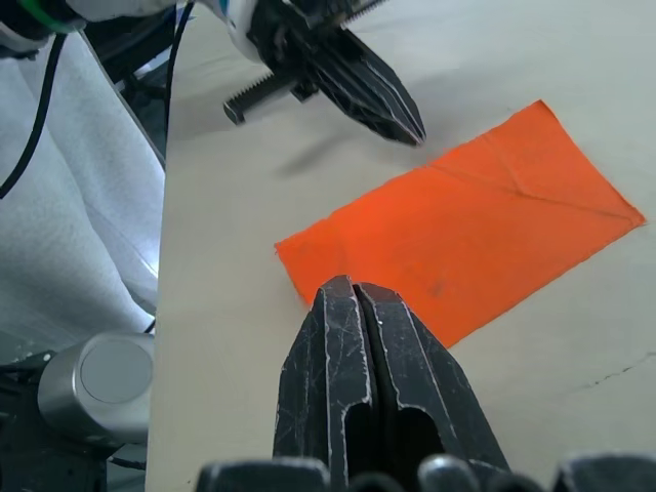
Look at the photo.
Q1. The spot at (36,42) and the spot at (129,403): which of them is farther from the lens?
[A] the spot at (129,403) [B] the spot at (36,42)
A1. A

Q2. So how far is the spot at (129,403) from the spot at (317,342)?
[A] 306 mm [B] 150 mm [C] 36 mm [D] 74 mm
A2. A

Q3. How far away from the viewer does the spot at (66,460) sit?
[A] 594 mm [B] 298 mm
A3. B

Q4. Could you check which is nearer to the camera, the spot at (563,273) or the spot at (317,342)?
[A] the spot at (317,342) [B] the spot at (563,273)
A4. A

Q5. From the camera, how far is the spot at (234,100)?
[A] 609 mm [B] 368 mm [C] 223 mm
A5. C

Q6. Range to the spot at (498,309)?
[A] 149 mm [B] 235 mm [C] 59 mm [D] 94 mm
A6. A

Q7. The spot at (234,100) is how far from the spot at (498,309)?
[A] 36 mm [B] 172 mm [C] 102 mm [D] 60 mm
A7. B

